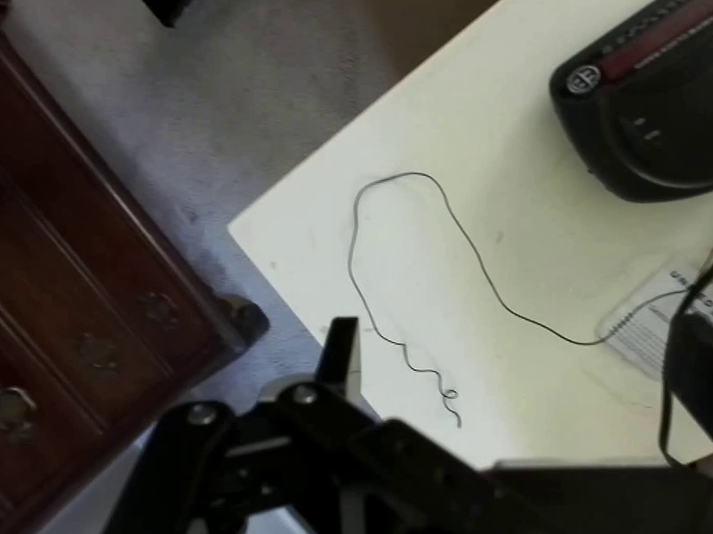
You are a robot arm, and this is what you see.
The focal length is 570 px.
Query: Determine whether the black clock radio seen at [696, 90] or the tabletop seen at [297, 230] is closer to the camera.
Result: the black clock radio
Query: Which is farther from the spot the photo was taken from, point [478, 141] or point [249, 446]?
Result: point [478, 141]
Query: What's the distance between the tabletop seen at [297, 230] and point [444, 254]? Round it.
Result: about 5 inches
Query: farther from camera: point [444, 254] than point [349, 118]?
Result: no
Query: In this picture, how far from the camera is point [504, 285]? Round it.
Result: about 16 inches
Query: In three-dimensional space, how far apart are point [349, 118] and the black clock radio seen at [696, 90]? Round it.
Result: about 34 inches
